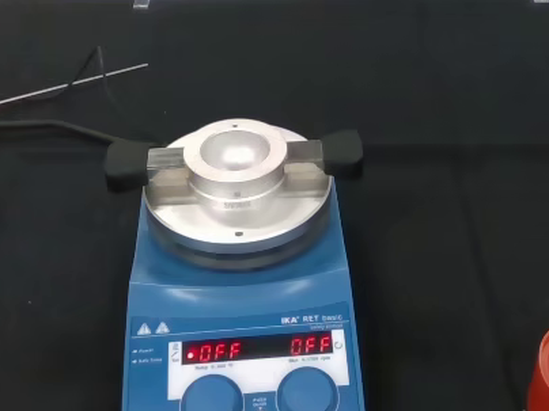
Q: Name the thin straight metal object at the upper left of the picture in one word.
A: Rod
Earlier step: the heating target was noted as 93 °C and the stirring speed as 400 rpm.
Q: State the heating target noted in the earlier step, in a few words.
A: 93 °C
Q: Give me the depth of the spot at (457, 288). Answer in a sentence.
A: I'd say 66.2 cm.
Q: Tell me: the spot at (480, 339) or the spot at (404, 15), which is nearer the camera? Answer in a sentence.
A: The spot at (480, 339) is closer.
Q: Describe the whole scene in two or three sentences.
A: A blue laboratory device with two knobs and red digital displays sits on a black surface, with a round silver metal block with two black-ended handles on top of it. A thin metal rod and a dark cable lie to the left, and part of a red-orange object shows at the right edge.
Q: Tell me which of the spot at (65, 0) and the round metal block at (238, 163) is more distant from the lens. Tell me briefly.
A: The spot at (65, 0), I'd say.
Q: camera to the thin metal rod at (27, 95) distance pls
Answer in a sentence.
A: The thin metal rod at (27, 95) sits about 87.9 cm away.
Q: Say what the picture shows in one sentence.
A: The picture shows a blue IKA hotplate stirrer with a round metal block on its plate, set on a black surface.
